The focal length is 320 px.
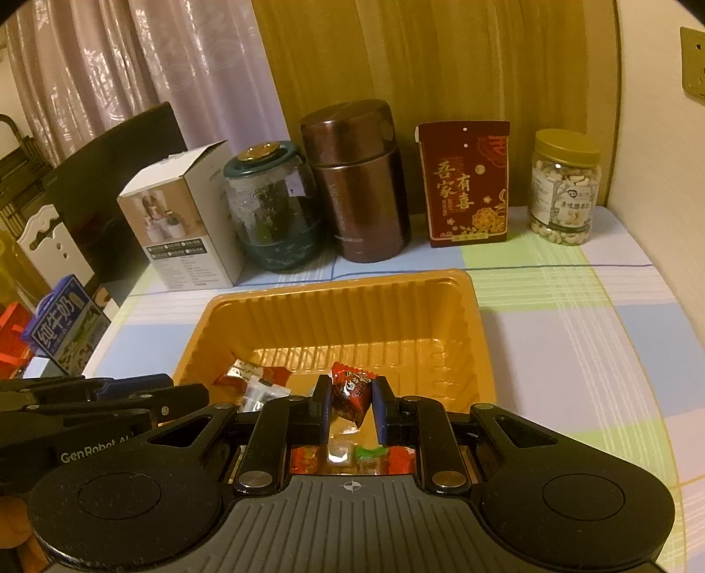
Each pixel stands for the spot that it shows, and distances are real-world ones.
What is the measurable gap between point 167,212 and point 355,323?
11.01 inches

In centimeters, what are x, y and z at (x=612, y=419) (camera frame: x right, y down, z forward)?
(22.8, 10.0, 21.1)

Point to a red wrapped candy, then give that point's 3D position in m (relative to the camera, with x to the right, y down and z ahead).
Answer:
(353, 390), at (0.000, 0.034, 0.131)

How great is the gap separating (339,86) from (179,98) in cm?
118.5

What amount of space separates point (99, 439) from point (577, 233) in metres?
0.501

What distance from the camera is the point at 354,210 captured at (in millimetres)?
383

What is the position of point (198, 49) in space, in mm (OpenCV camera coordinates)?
(-610, -1016, 907)

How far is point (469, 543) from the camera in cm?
4.0

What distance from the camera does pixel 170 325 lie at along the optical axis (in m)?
0.419

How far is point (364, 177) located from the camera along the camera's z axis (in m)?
0.355

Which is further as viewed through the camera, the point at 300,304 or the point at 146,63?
the point at 146,63

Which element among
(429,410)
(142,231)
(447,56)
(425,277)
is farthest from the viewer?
(142,231)

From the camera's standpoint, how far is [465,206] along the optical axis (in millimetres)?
373

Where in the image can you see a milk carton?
(66, 326)

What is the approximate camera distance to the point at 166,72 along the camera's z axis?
3.175 feet

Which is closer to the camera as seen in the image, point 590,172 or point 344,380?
point 344,380

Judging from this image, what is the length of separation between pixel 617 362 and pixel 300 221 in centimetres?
39.9

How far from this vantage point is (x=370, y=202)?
0.375 meters

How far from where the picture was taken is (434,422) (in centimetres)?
7.9
